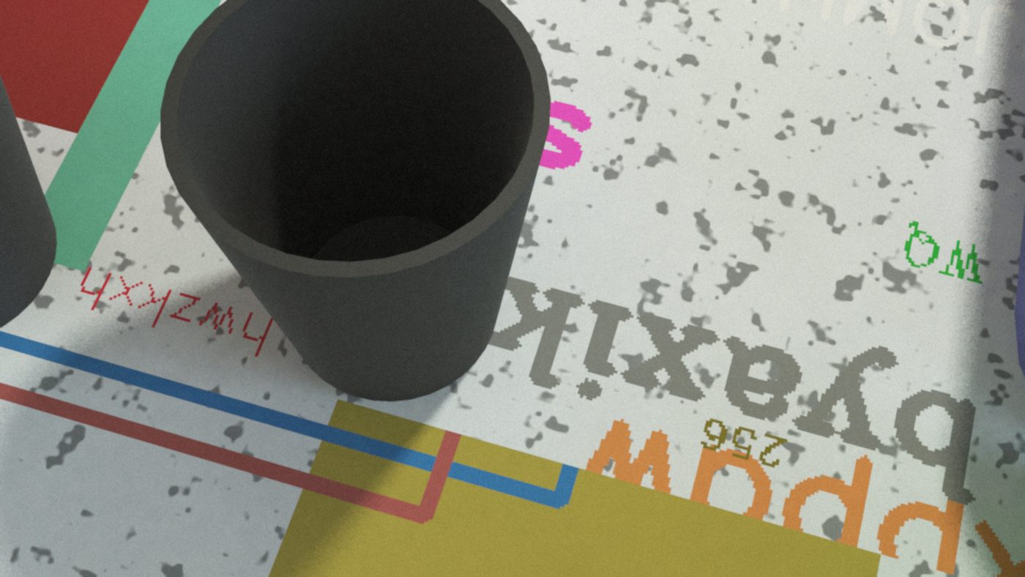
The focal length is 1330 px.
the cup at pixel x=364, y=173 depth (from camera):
31 cm.
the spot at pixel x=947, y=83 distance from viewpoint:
34 cm.
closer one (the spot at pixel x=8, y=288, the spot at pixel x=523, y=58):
The spot at pixel x=523, y=58.
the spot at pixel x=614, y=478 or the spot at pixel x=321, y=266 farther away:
The spot at pixel x=614, y=478.
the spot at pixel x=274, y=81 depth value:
27 cm.
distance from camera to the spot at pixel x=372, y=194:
31 cm.
